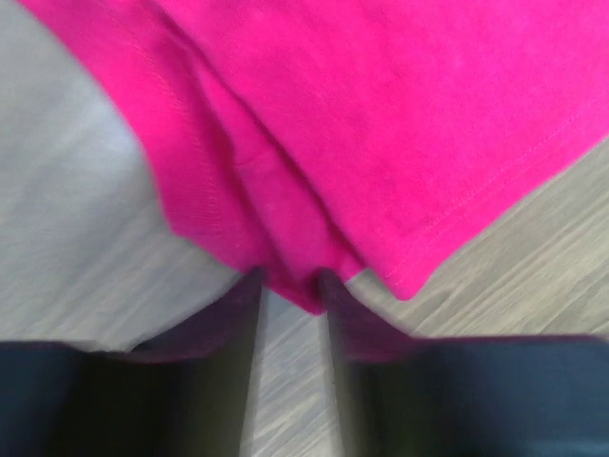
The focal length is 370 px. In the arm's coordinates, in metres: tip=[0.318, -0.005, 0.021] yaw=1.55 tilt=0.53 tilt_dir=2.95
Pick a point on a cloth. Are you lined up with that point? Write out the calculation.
Cloth: pixel (343, 135)
Going straight down, the gripper lands at: (292, 274)
Gap right in the picture ≈ 0.019 m
Gap up in the picture ≈ 0.054 m
Picture right, in the arm's axes = (cos(yaw), sin(yaw)) = (cos(1.55), sin(1.55)) = (0.021, 1.000)
Picture up, in the arm's axes = (-sin(yaw), cos(yaw)) = (-1.000, 0.021)
Move = gap right * picture right + gap up * picture up = 0.019 * (0.021, 1.000) + 0.054 * (-1.000, 0.021) = (-0.054, 0.020) m
Target = tip + move = (0.318, -0.005) + (-0.054, 0.020) = (0.264, 0.015) m
Length of the move = sqrt((-0.054)^2 + 0.020^2) = 0.058 m
Lined up (within 0.02 m)? 0.058 >= 0.02, so no
